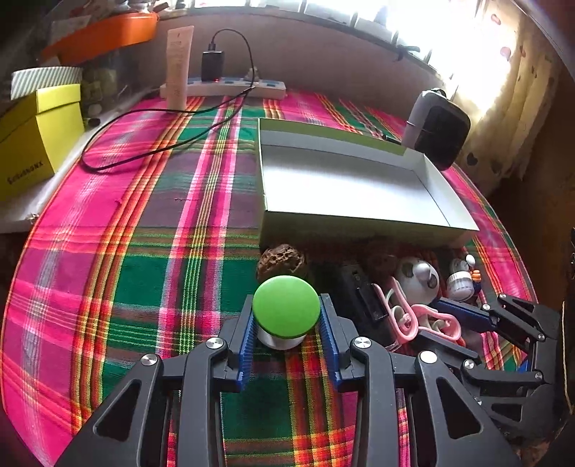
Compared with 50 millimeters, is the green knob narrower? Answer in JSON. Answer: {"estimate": true}
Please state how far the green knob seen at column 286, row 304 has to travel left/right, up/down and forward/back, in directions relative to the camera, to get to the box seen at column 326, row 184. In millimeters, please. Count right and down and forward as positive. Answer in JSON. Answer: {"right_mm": 39, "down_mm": -89, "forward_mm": 111}
